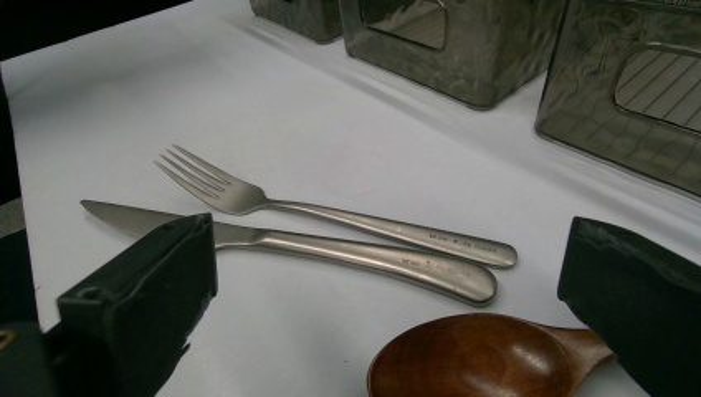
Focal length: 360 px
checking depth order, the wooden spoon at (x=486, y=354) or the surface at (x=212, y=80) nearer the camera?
Of the wooden spoon at (x=486, y=354) and the surface at (x=212, y=80), the one in front from the camera's view is the wooden spoon at (x=486, y=354).

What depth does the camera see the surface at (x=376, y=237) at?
In camera coordinates, the surface at (x=376, y=237) has a depth of 174 millimeters.

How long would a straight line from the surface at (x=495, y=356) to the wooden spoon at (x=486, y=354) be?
A straight line from the surface at (x=495, y=356) to the wooden spoon at (x=486, y=354) would be 3 millimeters long.

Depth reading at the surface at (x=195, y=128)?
Along the camera's viewing axis, the surface at (x=195, y=128) is 268 millimeters out.

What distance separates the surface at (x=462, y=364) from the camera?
The surface at (x=462, y=364) appears at a camera distance of 125 millimeters.

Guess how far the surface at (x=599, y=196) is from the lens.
Seen from the camera, the surface at (x=599, y=196) lies at a depth of 171 millimeters.

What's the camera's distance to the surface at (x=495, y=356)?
The depth of the surface at (x=495, y=356) is 124 millimeters.

